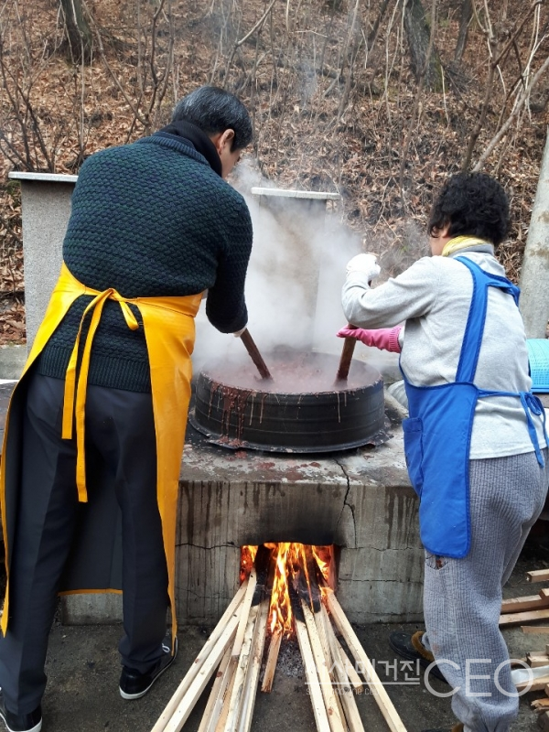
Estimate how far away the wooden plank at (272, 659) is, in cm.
288.7
